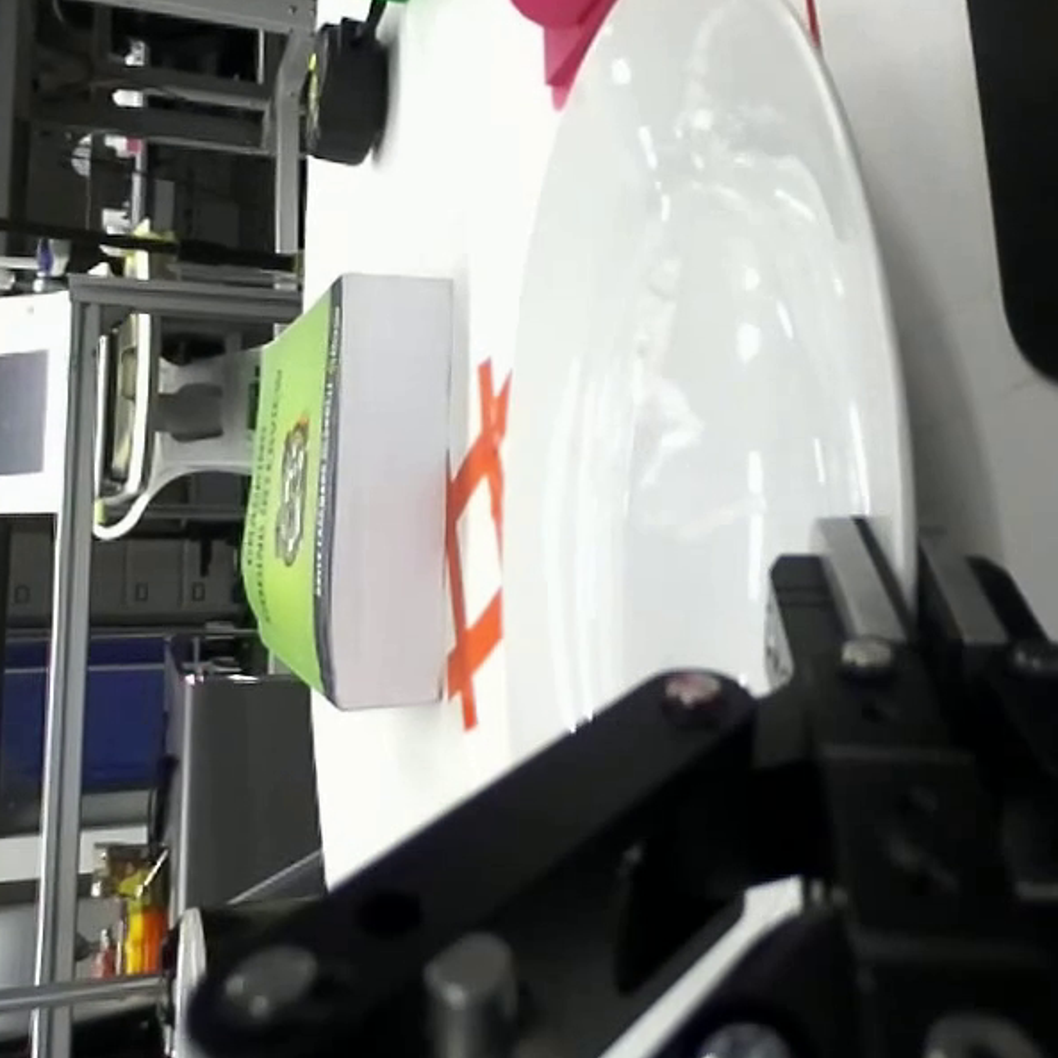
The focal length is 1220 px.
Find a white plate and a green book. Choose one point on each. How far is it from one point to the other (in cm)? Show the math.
White plate: at (705, 366), depth: about 25.8 cm
Green book: at (348, 477), depth: about 50.2 cm
Offset across the image: about 13.7 cm
Depth offset = 50.2 - 25.8 = 24.4 cm
Distance = sqrt(offset across the image^2 + depth offset^2) = sqrt(13.7^2 + 24.4^2) = 28.0 cm
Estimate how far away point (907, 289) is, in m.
0.221
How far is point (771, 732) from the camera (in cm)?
12.2
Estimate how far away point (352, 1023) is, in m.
0.081
